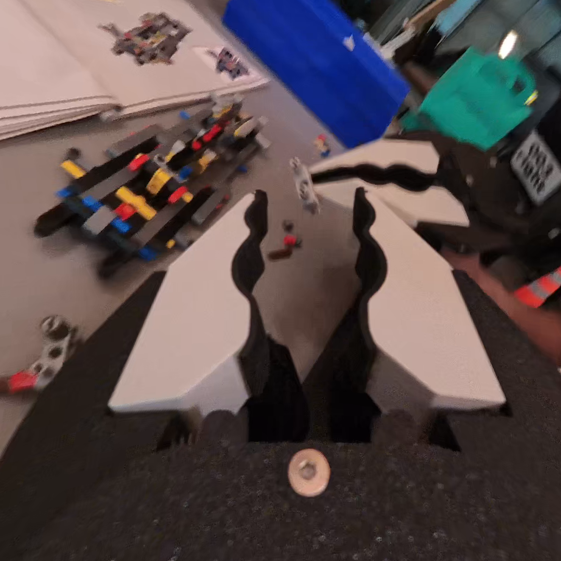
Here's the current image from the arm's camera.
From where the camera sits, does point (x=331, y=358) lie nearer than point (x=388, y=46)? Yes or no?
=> yes
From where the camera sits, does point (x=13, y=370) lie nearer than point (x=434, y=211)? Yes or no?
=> yes
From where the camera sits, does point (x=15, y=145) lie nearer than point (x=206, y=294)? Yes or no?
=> no
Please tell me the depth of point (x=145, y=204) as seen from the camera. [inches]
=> 8.3 inches
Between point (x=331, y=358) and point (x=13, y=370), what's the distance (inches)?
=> 6.4 inches
